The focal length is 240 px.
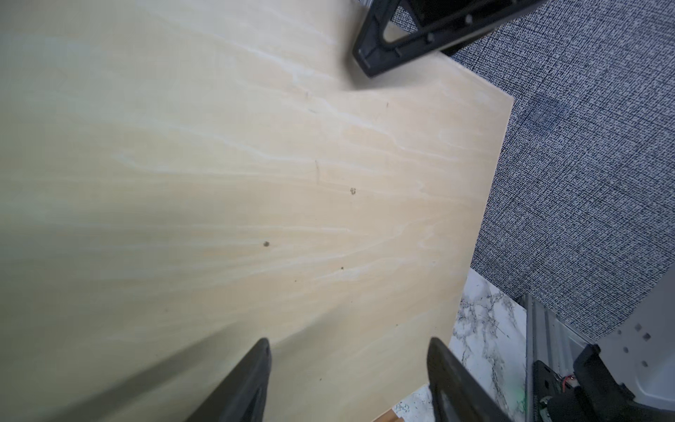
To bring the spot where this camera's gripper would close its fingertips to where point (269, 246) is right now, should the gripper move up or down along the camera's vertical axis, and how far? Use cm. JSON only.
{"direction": "up", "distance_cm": 3.5}

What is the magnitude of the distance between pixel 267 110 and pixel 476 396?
0.412ft

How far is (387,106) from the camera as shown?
139 millimetres

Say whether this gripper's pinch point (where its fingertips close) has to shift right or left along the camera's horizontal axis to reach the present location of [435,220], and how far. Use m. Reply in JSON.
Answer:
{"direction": "right", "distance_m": 0.073}

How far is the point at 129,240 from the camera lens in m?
0.08

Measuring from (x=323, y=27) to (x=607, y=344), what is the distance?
42.3 centimetres

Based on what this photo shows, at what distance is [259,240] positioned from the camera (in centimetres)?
12.1

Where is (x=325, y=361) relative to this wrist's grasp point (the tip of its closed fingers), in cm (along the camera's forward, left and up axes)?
(4.7, 1.2, -3.2)

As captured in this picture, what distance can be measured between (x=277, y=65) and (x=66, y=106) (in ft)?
0.23

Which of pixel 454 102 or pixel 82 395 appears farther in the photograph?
pixel 454 102

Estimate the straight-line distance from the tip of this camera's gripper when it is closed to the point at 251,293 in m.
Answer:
0.06

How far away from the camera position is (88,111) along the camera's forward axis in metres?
0.07

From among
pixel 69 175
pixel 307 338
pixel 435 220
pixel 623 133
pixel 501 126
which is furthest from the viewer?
pixel 623 133

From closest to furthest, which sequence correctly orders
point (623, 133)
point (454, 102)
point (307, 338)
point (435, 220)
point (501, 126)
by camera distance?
1. point (307, 338)
2. point (454, 102)
3. point (435, 220)
4. point (501, 126)
5. point (623, 133)

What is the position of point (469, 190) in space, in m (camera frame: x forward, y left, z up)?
(0.212, -0.112, 0.021)

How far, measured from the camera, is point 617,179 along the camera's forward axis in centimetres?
43.8

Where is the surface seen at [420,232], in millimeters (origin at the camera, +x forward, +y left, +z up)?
(186, -60, -13)

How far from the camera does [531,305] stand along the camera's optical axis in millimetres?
552

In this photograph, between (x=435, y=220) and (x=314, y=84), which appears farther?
(x=435, y=220)

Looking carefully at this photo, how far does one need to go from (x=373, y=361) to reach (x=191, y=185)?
17.3 cm

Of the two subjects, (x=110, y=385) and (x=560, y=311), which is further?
(x=560, y=311)

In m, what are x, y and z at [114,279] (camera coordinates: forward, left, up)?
(0.077, 0.076, -0.020)

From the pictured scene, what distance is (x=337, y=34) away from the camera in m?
0.11

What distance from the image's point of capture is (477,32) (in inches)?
4.03

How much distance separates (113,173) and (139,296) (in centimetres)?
3.9

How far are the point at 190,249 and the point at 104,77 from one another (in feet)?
0.20

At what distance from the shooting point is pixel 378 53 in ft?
0.38
